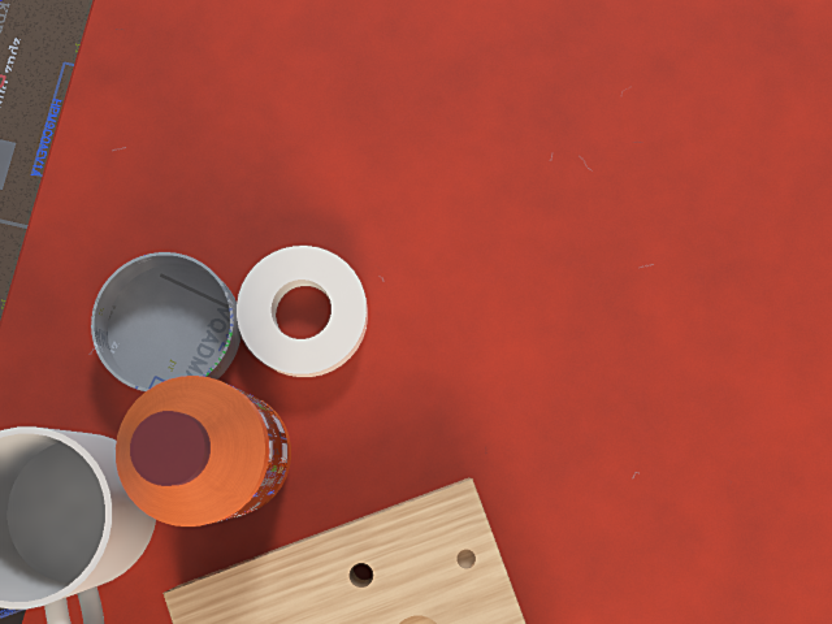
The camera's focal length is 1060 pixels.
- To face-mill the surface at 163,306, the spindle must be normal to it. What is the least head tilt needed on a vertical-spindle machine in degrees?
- Around 0°.
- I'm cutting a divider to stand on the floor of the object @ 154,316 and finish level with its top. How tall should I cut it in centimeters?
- Around 2.4cm.
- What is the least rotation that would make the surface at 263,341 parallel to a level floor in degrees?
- Around 0°.
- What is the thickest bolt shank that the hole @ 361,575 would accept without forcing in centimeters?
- Around 1.2cm.
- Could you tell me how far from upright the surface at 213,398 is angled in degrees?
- Around 35°.
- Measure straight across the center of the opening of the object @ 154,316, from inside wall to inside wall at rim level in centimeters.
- Around 7.1cm.
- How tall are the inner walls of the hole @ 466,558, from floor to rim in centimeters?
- Around 0.6cm.
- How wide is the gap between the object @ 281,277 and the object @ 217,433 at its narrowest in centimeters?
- Around 1.8cm.
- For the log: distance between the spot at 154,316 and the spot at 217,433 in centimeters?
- Around 14.9cm.
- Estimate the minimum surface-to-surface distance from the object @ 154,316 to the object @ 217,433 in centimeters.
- Around 0.5cm.
